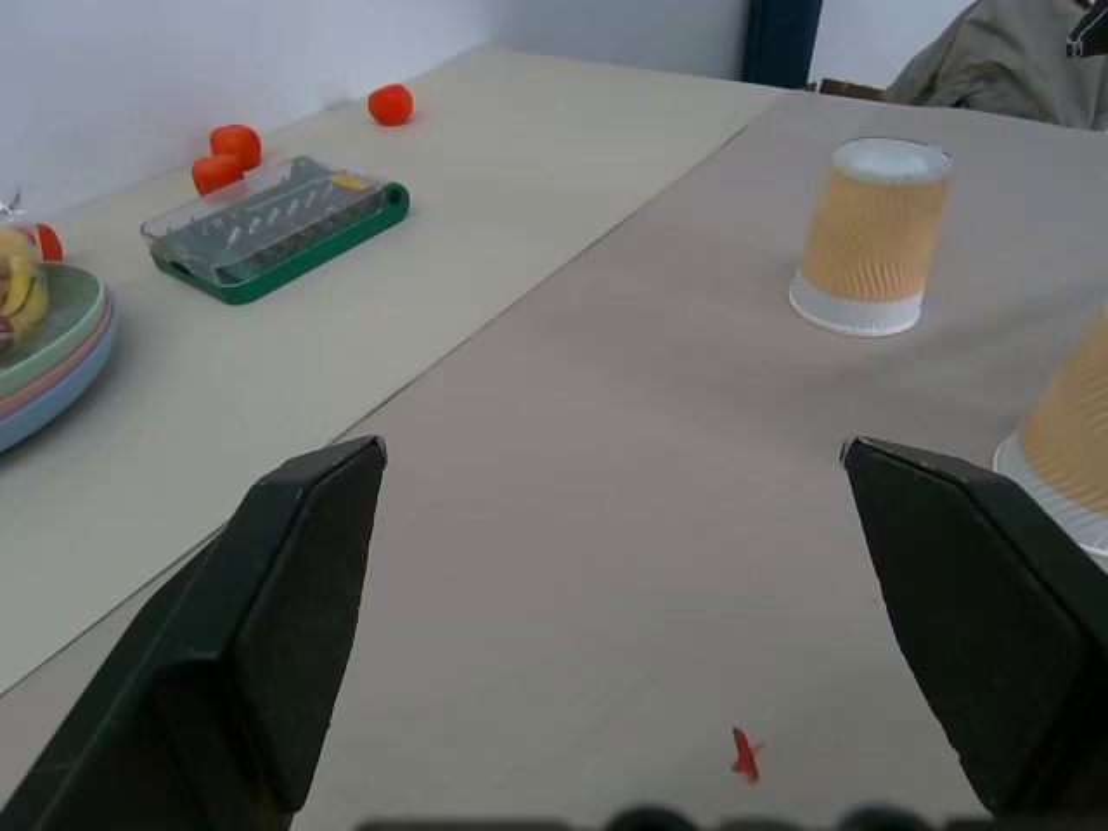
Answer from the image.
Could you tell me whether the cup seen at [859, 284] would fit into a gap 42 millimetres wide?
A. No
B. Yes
A
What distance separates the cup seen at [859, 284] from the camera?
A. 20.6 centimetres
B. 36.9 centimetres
B
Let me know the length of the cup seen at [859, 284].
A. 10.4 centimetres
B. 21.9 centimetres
A
